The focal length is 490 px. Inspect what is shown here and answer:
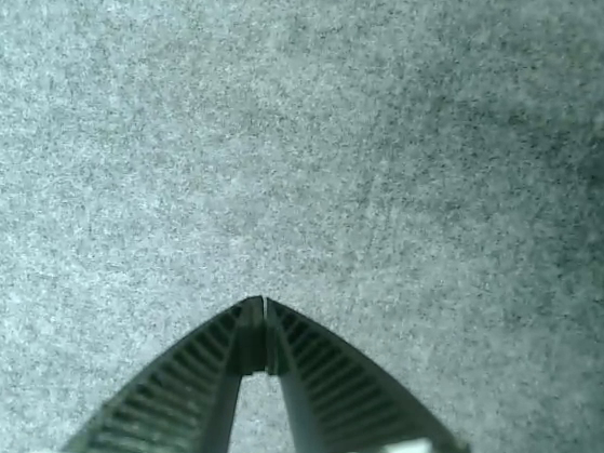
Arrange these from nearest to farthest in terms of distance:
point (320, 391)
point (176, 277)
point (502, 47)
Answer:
point (320, 391), point (502, 47), point (176, 277)

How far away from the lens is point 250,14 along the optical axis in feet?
0.78

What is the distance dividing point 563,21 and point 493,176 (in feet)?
0.25

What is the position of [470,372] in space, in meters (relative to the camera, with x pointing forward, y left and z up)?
(0.252, -0.086, -0.075)

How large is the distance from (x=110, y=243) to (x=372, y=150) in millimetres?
146

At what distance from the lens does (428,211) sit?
0.24 metres

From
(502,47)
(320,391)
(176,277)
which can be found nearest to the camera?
(320,391)

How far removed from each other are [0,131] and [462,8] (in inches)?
9.56

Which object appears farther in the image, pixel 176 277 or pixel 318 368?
pixel 176 277

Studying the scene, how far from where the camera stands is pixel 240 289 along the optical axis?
0.844 feet

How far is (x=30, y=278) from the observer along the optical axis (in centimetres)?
26.7

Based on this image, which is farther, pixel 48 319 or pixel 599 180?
pixel 48 319

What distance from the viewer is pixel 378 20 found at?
23.3 centimetres

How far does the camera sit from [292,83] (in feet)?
0.79

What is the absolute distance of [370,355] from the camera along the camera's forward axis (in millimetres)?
255

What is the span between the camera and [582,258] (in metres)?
0.24

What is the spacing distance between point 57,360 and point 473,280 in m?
0.23

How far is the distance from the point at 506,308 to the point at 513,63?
118mm

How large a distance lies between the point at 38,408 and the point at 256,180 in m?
0.18

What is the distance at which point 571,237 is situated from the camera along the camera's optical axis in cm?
24.0

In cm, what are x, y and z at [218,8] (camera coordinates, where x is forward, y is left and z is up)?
(24.0, 4.1, 10.7)

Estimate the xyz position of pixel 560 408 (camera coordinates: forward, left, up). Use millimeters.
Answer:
(250, -131, -92)

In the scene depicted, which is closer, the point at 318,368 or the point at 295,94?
the point at 318,368
